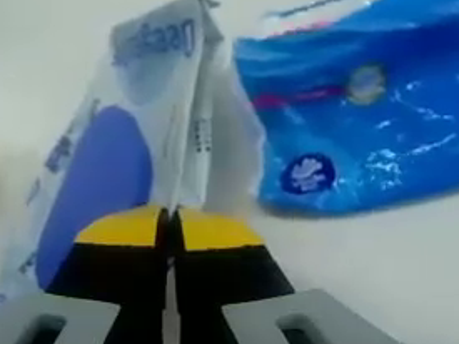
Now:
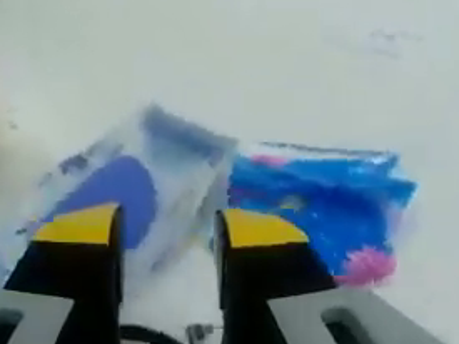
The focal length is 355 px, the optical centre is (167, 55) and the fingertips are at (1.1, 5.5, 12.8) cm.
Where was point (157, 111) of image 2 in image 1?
[120, 29]
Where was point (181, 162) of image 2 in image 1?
[158, 77]
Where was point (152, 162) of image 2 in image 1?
[134, 100]
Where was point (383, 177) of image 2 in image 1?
out of view
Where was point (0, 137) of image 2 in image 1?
out of view
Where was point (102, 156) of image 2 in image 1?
[81, 125]
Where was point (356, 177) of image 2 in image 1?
out of view
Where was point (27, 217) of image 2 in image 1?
[26, 247]
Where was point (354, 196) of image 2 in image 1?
out of view
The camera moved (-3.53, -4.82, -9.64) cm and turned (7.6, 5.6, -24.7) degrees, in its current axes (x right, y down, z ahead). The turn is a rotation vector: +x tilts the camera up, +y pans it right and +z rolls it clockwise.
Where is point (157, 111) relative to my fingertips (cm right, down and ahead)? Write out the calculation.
Same point in image 1: (120, 29)
Lens distortion: small
Corrected for the turn = (120, 29) rotated by (-7.6, -5.6, 24.7) degrees = (91, 50)
Disparity in x = 91 - 157 = -66 px
Pixels from centre = 91 - 167 = -76 px
Depth = (focal length × move right - pixels from centre × move ahead) / disparity = (355 × (-3.53) - (-76) × (-9.64)) / (-66) = (-1253.15 - 732.64) / (-66) = -1985.79 / (-66) = 30.1 cm
Right of the camera = (x - centre x) × depth / focal length = (157 - 167) × 30.1 / 355 = -0.8 cm
Down from the camera = (y - centre y) × depth / focal length = (111 - 55) × 30.1 / 355 = 4.7 cm
From the fingertips = (right, down, depth) - fingertips = (-0.8, 4.7, 30.1) - (1.1, 5.5, 12.8) = (-1.9, -0.8, 17.3) cm
Between the fingers? no
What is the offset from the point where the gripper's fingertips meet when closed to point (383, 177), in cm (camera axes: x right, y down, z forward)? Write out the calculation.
Same point in image 1: out of view, so can't triangulate
Depth ≈ 20.1 cm
Right of the camera ≈ 14.8 cm
Down from the camera ≈ 8.5 cm
From the fingertips = (right, down, depth) - fingertips = (14.8, 8.5, 20.1) - (1.1, 5.5, 12.8) = (13.7, 3.0, 7.3) cm
Between the fingers? no
